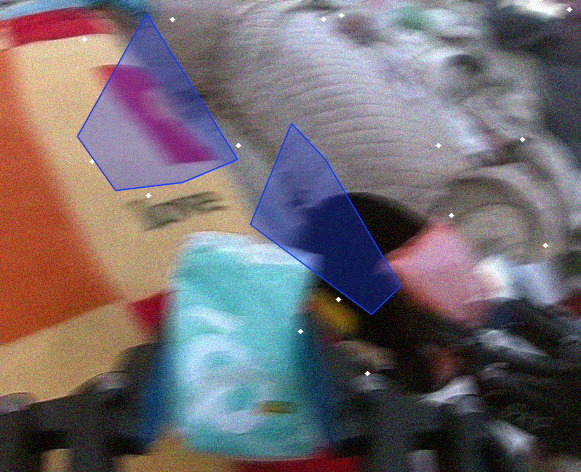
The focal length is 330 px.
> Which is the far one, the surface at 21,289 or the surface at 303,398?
the surface at 21,289
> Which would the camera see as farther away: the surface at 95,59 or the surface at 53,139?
the surface at 95,59
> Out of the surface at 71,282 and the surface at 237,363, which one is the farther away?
the surface at 71,282
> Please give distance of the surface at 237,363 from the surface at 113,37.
0.41 m
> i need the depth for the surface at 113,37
0.32 m
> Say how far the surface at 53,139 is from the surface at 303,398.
0.22 m
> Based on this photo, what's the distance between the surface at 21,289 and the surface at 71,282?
0.03 m
